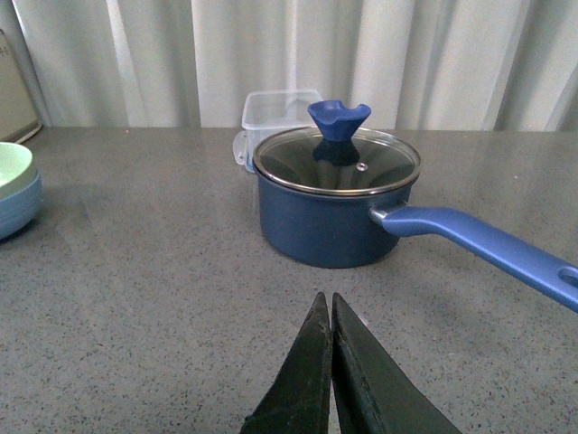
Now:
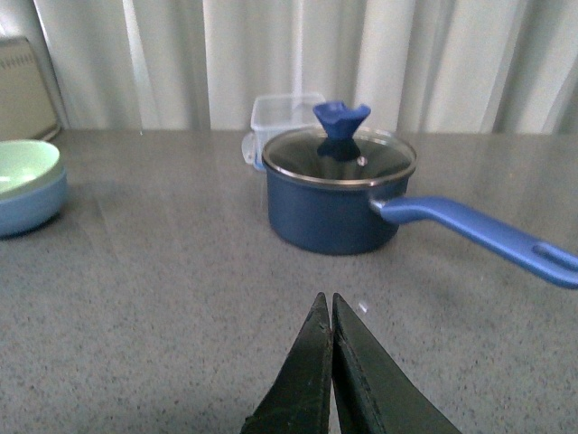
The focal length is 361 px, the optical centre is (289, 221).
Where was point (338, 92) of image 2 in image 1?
[334, 88]
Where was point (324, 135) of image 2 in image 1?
[320, 136]
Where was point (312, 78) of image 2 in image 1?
[306, 73]
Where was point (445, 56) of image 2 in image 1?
[447, 50]
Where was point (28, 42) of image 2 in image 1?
[3, 33]
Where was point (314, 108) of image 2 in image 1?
[310, 106]
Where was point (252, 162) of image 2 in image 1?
[243, 163]
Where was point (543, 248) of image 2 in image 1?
[571, 272]
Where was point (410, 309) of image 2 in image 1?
[415, 330]
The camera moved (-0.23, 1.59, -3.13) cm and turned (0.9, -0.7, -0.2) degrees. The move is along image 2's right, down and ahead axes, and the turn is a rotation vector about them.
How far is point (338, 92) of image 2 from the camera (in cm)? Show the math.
Match in image 1: (334, 88)
Lens distortion: small
With the camera's turn undone = (334, 88) rotated by (-0.9, 0.7, 0.2) degrees = (339, 94)
Disparity in y = 94 - 92 = 2 px, too small to triangulate
Estimated depth ≈ 74.3 cm
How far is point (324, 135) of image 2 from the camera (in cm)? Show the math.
Match in image 1: (320, 136)
Lens distortion: small
With the camera's turn undone = (320, 136) rotated by (-0.9, 0.7, 0.2) degrees = (325, 142)
Disparity in y = 142 - 135 = 7 px, too small to triangulate
Estimated depth ≈ 43.7 cm
